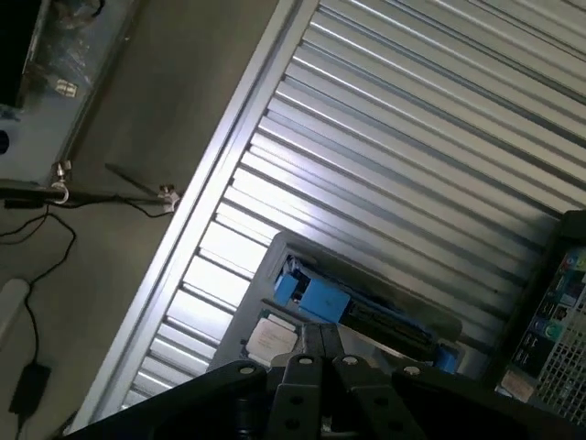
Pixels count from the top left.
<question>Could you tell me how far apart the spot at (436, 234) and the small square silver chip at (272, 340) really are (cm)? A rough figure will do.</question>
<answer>The actual distance between the spot at (436, 234) and the small square silver chip at (272, 340) is close to 20 centimeters.</answer>
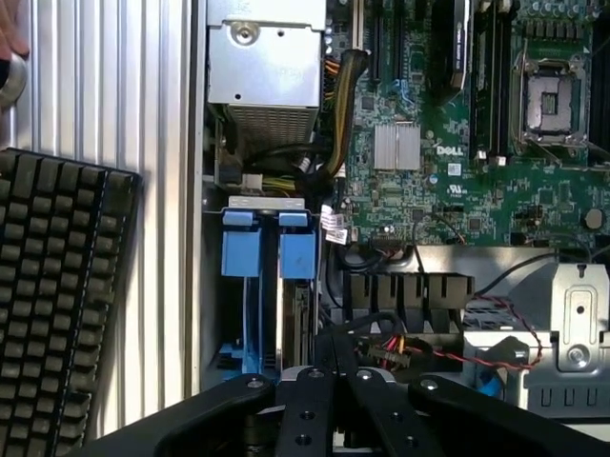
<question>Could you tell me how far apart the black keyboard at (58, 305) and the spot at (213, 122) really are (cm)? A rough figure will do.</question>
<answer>The actual distance between the black keyboard at (58, 305) and the spot at (213, 122) is close to 24 centimeters.</answer>
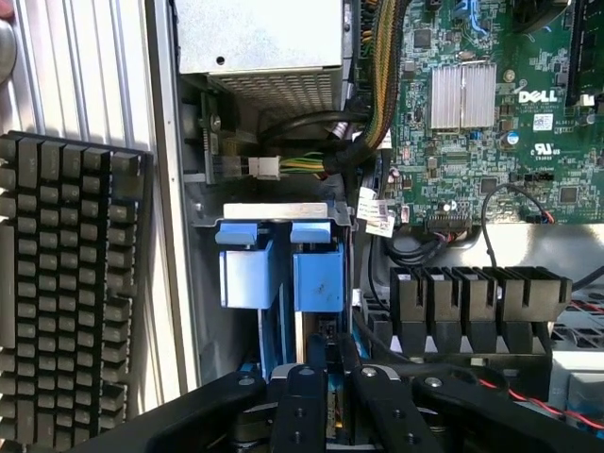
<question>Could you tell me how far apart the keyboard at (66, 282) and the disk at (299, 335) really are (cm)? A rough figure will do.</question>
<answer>The actual distance between the keyboard at (66, 282) and the disk at (299, 335) is close to 24 centimeters.</answer>
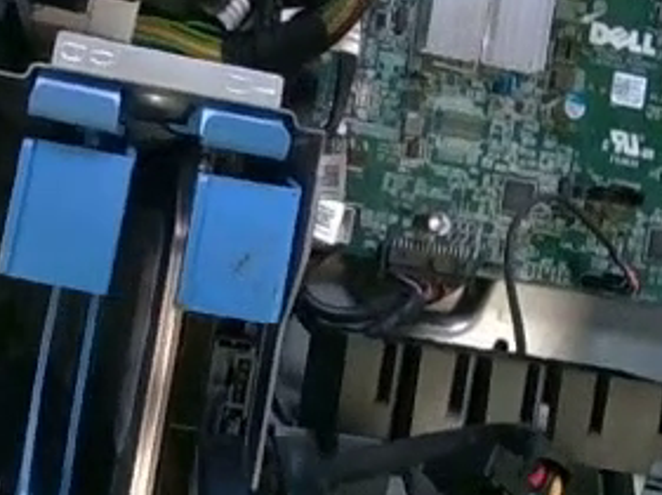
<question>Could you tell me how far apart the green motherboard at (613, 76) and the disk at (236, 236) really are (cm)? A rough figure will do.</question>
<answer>The actual distance between the green motherboard at (613, 76) and the disk at (236, 236) is close to 22 centimeters.</answer>
